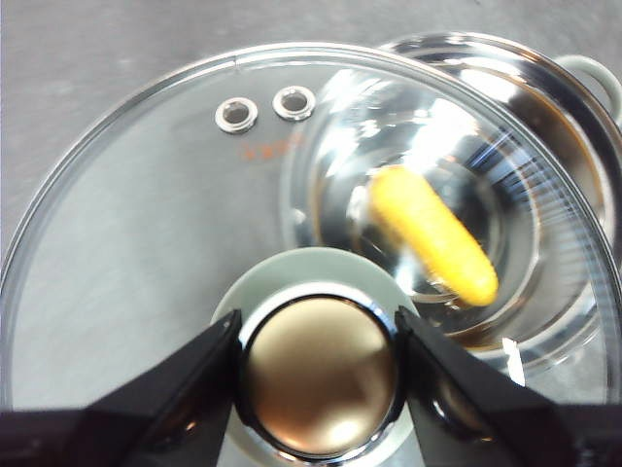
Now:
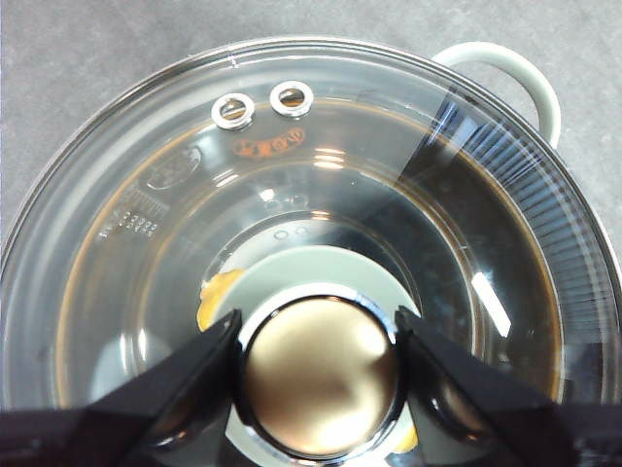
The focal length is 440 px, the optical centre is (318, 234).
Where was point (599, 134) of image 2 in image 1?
out of view
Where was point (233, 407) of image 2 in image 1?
moved
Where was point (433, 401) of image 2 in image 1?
on the gripper
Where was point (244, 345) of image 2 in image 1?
moved
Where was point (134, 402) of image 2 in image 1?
on the gripper
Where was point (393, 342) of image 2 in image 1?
moved
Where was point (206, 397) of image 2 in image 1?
on the gripper
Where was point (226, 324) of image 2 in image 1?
on the gripper
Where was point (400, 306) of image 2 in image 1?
on the gripper
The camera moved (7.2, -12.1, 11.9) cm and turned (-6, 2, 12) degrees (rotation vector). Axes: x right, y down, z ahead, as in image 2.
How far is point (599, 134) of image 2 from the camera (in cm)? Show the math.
Same point in image 1: out of view, so can't triangulate
Depth ≈ 32.7 cm
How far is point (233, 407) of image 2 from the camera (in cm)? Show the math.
Same point in image 1: it moved, so can't triangulate
Depth ≈ 11.5 cm
